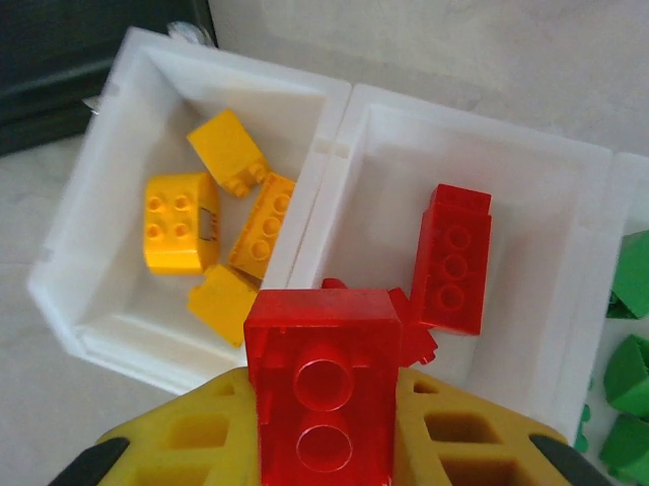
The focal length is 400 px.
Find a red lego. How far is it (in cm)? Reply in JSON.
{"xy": [320, 346], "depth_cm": 7.4}
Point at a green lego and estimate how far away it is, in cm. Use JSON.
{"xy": [627, 370], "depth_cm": 21.6}
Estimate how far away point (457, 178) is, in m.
0.230
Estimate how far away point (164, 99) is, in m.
0.222
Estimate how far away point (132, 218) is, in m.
0.246
